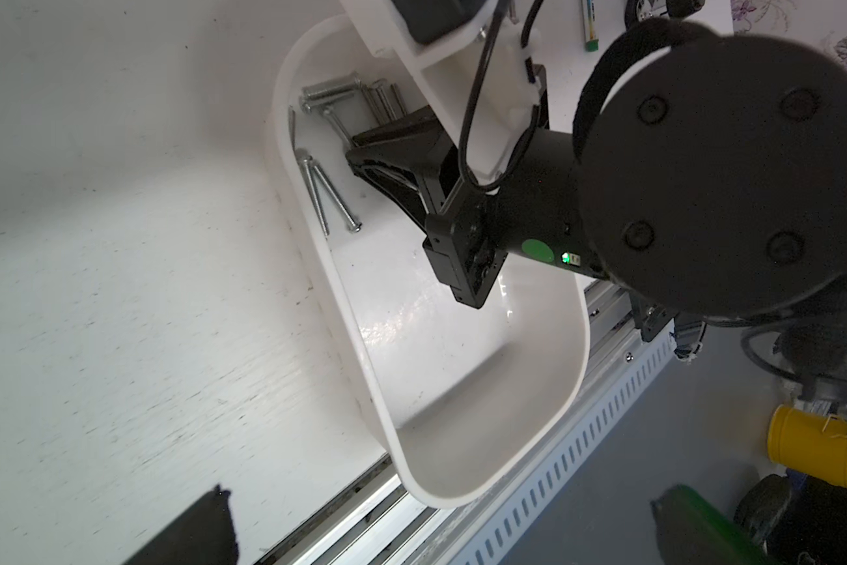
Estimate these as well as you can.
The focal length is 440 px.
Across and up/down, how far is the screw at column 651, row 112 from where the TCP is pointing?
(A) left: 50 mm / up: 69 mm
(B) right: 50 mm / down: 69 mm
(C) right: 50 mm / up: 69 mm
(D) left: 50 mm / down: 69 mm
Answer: C
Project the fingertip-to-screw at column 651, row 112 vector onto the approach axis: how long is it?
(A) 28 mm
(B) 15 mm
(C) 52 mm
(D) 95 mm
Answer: C
